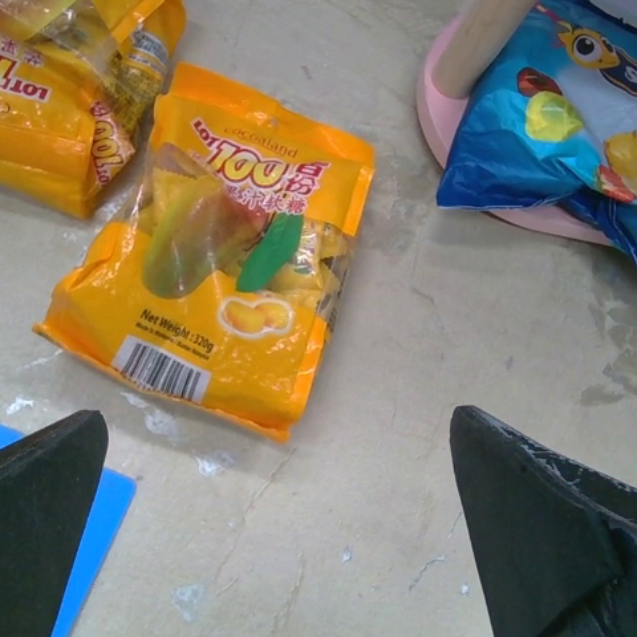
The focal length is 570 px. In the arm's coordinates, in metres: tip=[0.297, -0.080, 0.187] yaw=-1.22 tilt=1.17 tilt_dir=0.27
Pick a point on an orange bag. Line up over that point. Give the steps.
Orange bag: pixel (193, 308)
Where the gripper would land: (225, 471)
Error right in the picture ≈ -0.024 m
Error up in the picture ≈ 0.068 m
Picture right, in the arm's axes = (cos(yaw), sin(yaw)) = (cos(-1.22), sin(-1.22)) = (0.344, -0.939)
Picture up, in the arm's axes = (-sin(yaw), cos(yaw)) = (0.939, 0.344)
Move = error right * picture right + error up * picture up = -0.024 * (0.344, -0.939) + 0.068 * (0.939, 0.344) = (0.056, 0.046) m
Target = tip + move = (0.297, -0.080) + (0.056, 0.046) = (0.353, -0.034) m
Distance to move = sqrt(0.056^2 + 0.046^2) = 0.072 m
Lined up to begin with (within 0.02 m)? 0.072 >= 0.02, so no
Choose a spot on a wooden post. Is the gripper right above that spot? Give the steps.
Wooden post: pixel (474, 33)
Where the gripper would land: (225, 471)
Error right in the picture ≈ 0.123 m
Error up in the picture ≈ 0.243 m
Picture right, in the arm's axes = (cos(yaw), sin(yaw)) = (cos(-1.22), sin(-1.22)) = (0.344, -0.939)
Picture up, in the arm's axes = (-sin(yaw), cos(yaw)) = (0.939, 0.344)
Move = error right * picture right + error up * picture up = 0.123 * (0.344, -0.939) + 0.243 * (0.939, 0.344) = (0.270, -0.032) m
Target = tip + move = (0.297, -0.080) + (0.270, -0.032) = (0.567, -0.112) m
Distance to move = sqrt(0.270^2 + (-0.032)^2) = 0.272 m
Lined up (within 0.02 m)? 0.272 >= 0.02, so no
